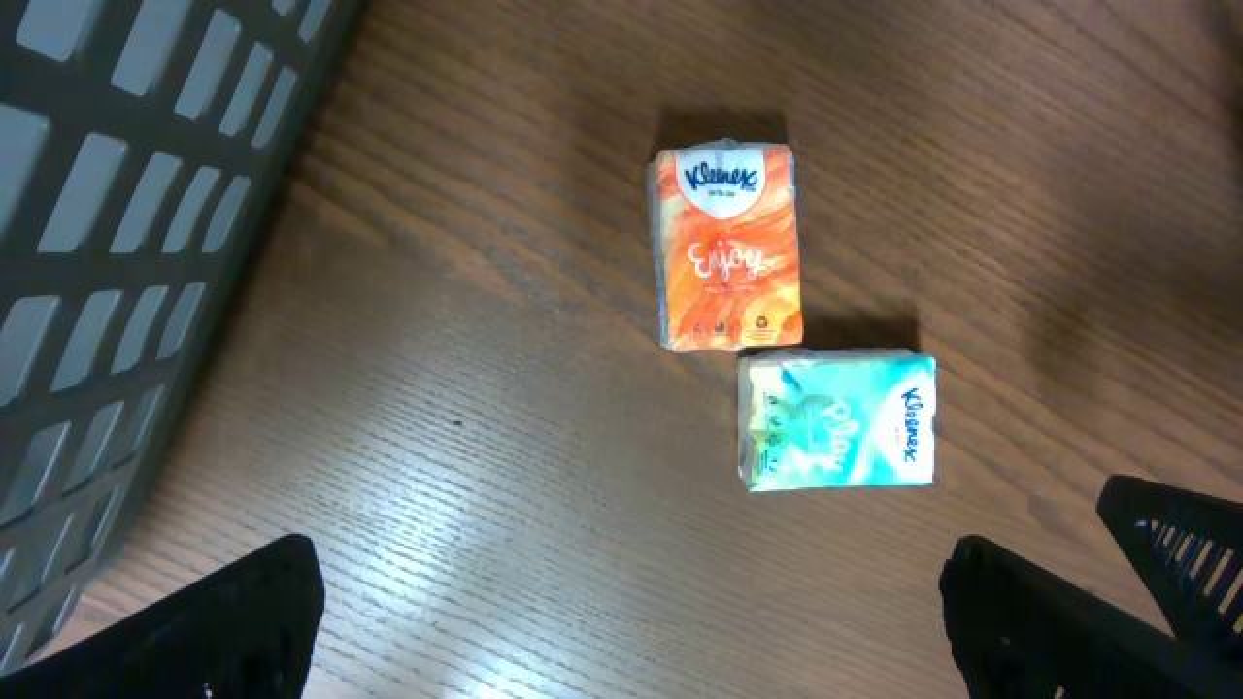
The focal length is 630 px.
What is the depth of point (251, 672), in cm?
8.2
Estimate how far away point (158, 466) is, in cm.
24.9
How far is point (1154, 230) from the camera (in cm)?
27.5
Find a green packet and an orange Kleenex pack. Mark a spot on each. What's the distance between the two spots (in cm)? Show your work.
Green packet: pixel (836, 406), depth ≈ 23.7 cm
Orange Kleenex pack: pixel (723, 181), depth ≈ 22.9 cm
Gap across the image ≈ 9.3 cm
Depth gap = 23.7 - 22.9 = 0.8 cm
Total distance = √(gap across the image² + depth gap²) = √(9.3² + 0.8²) = 9.3 cm
